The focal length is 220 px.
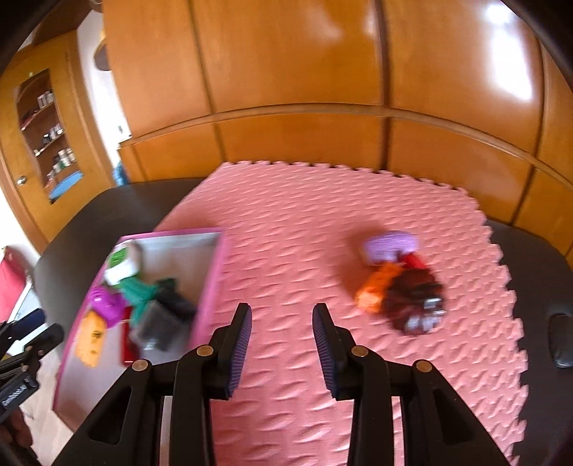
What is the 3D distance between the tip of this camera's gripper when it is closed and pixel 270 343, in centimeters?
8.6

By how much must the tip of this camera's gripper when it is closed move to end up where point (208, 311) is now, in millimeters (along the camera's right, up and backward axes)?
(-70, -21, -66)

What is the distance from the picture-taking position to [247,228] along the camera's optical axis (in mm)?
319

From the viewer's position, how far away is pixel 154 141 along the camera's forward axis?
54.3 centimetres

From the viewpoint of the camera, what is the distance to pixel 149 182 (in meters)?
0.638

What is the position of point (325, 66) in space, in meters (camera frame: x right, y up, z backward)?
(0.080, 0.336, -0.293)

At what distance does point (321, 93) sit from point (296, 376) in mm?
445

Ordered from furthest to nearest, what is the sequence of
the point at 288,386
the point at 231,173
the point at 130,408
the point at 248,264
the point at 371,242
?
the point at 231,173
the point at 248,264
the point at 371,242
the point at 288,386
the point at 130,408

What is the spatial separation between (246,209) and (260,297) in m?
0.171

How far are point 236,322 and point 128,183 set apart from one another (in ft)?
3.151

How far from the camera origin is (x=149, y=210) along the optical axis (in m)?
0.466

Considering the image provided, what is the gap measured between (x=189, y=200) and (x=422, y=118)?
0.480 meters

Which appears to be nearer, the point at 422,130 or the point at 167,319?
the point at 167,319

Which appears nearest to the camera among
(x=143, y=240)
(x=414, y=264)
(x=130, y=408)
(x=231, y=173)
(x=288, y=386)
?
(x=130, y=408)

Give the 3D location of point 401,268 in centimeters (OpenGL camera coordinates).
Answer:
(12.9, -2.0, -21.3)

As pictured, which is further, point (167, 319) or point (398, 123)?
point (398, 123)

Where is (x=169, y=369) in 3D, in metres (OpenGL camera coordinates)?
(-0.043, -0.045, -0.067)

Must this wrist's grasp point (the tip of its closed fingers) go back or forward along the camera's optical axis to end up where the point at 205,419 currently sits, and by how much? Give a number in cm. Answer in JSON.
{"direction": "back", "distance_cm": 8.3}

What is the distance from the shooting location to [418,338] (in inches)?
6.90

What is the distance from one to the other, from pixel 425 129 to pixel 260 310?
1.391ft

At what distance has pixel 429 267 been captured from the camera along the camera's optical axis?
0.761 feet

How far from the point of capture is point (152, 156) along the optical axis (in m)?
0.589

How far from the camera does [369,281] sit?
0.207 m

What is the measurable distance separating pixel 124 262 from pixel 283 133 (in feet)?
1.272

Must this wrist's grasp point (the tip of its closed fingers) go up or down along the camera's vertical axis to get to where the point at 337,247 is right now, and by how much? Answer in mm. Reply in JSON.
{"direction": "up", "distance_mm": 39}

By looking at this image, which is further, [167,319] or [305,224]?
[305,224]

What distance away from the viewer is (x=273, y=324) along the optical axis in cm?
21.0
